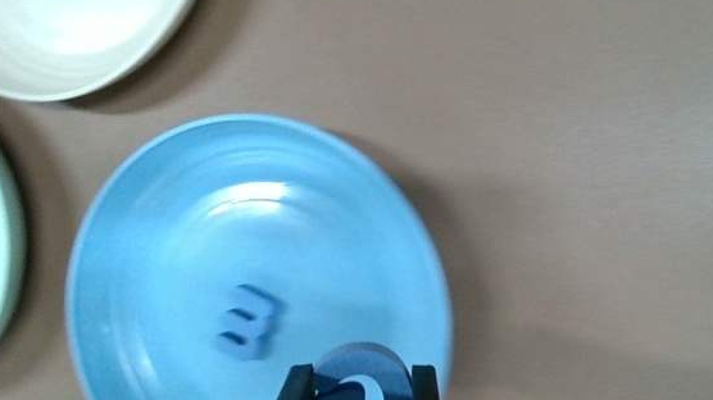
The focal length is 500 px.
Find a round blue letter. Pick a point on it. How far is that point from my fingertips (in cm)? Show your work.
Where the fingertips would meet: pixel (362, 390), depth: about 16.4 cm
Round blue letter: pixel (358, 398), depth: about 14.3 cm
Forward = object depth - fingertip depth = 14.3 - 16.4 = -2.1 cm
Right of the fingertips: about 0.0 cm
Down from the fingertips: about -0.5 cm
Distance = sqrt(forward^2 + right^2 + down^2) = sqrt((-2.1)^2 + 0.0^2 + (-0.5)^2) = 2.2 cm
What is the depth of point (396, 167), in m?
0.245
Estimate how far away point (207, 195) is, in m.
0.260
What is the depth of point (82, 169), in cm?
28.7
